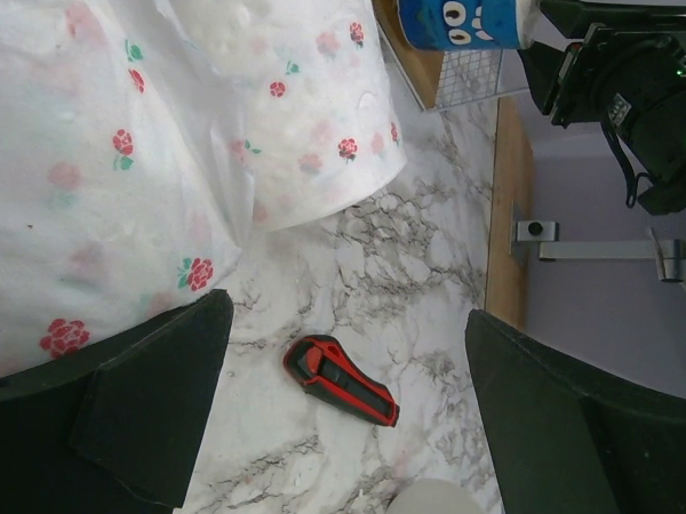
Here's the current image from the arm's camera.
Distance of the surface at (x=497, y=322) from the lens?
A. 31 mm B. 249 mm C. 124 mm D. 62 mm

C. 124 mm

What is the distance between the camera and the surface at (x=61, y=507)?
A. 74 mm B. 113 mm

A. 74 mm

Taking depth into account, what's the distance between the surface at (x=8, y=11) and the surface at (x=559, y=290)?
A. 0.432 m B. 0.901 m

B. 0.901 m

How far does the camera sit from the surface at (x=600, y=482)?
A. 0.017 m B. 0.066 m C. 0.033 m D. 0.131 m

B. 0.066 m

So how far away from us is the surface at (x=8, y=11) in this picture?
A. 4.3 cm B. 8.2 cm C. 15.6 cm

B. 8.2 cm

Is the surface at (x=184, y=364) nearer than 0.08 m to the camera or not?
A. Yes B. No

B. No

